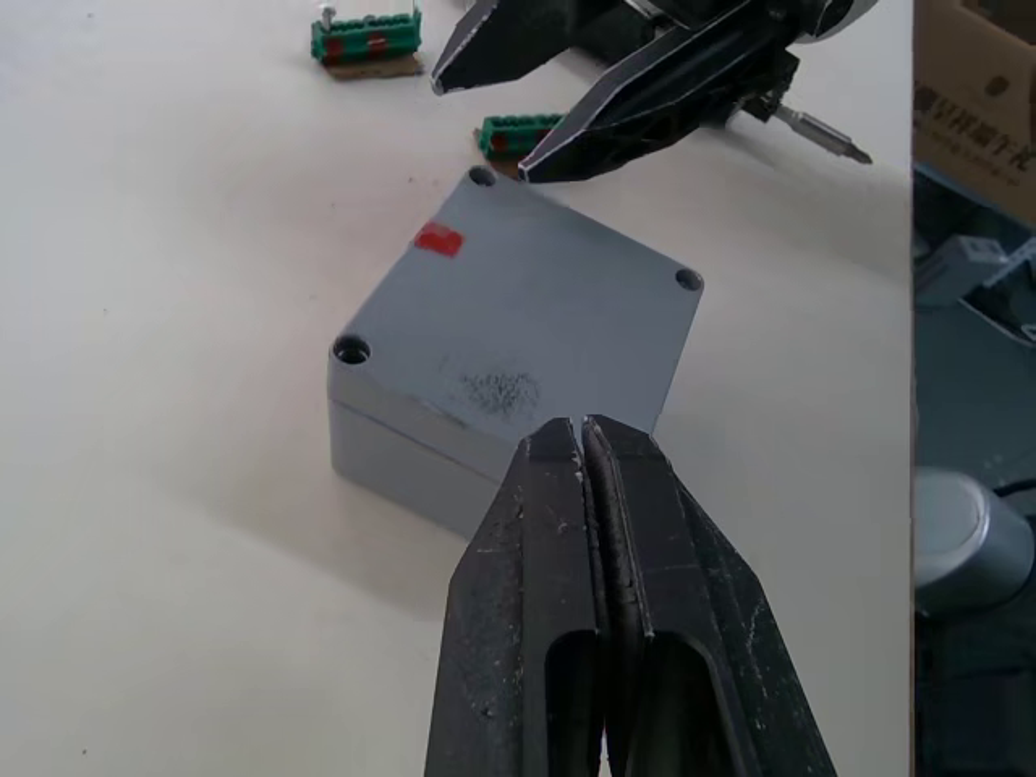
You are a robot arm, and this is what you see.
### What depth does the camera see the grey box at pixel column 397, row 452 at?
15.4 centimeters

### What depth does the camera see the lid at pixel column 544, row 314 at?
15.7 centimeters

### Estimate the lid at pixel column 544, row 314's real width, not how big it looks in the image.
7.1 centimeters

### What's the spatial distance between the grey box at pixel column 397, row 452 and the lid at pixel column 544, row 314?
4.9 centimeters

